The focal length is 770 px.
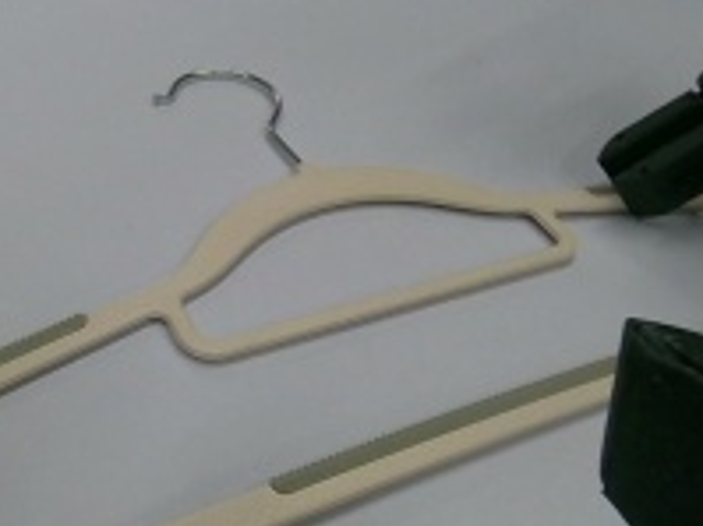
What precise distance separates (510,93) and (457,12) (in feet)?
0.258

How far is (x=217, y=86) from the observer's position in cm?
33.3

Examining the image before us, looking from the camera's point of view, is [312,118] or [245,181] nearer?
[245,181]

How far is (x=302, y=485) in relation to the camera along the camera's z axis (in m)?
0.199

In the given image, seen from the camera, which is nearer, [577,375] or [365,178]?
[577,375]

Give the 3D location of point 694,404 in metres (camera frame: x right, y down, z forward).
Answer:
(0.035, 0.015, 0.086)

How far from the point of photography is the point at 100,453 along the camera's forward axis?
0.625 ft

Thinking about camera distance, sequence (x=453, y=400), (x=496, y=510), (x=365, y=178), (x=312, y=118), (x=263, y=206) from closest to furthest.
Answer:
(x=496, y=510), (x=453, y=400), (x=263, y=206), (x=365, y=178), (x=312, y=118)

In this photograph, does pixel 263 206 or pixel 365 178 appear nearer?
pixel 263 206

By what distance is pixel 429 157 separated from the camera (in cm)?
32.5

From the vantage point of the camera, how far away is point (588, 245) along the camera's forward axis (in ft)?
0.995

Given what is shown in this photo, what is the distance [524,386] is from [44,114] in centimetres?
20.5

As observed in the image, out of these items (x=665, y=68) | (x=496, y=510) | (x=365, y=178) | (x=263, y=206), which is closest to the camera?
(x=496, y=510)

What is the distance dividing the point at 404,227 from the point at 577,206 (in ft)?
0.239

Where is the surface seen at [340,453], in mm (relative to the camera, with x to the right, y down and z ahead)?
(-3, 52, 209)

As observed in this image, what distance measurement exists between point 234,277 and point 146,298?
3.1 cm

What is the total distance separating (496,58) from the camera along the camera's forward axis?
40.1 cm

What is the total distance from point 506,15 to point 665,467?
0.384m

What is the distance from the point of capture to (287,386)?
222mm

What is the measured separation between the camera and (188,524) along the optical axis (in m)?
0.182

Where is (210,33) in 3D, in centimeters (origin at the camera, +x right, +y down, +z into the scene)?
(-6.8, -10.9, 36.6)

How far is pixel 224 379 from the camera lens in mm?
218

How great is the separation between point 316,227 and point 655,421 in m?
0.194
